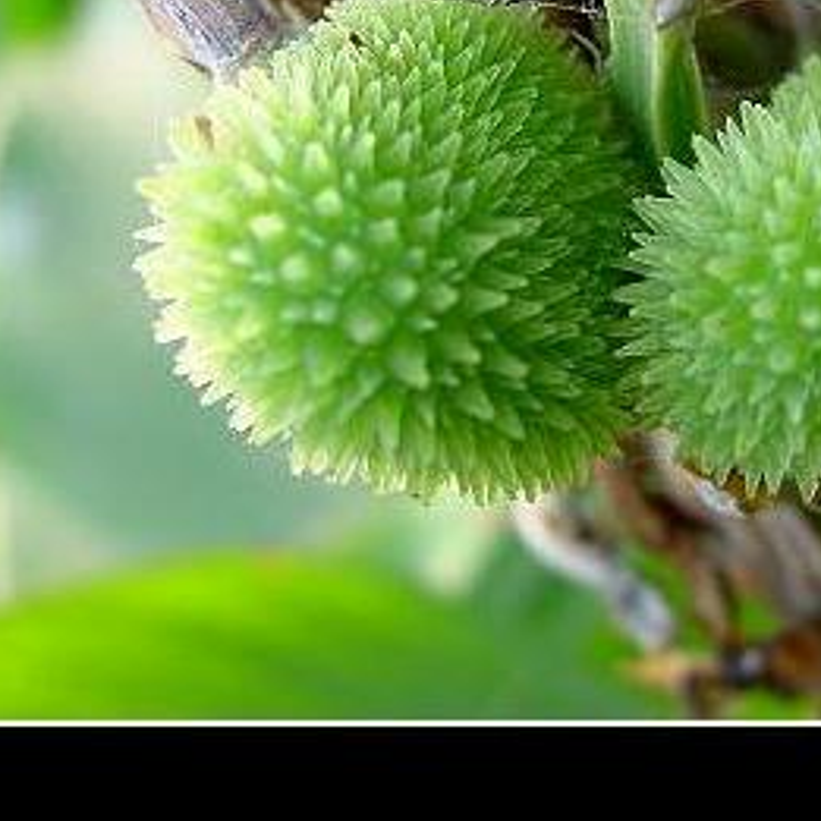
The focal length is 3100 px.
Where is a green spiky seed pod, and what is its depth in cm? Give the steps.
Pixel: (404, 246)
Endpoints: (322, 20), (498, 498)
Size in the image = √((498 − 322)² + (498 − 20)²) = 509 px
Physical size ≈ 2.5 cm
Distance from the camera = focal length × physical size ÷ size in the image = 3100 × 2.5 ÷ 509 = 15.2 cm
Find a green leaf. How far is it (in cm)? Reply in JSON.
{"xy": [218, 655], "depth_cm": 22.9}
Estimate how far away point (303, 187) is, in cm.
15.1
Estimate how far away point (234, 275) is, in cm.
15.1
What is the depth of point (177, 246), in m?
0.152
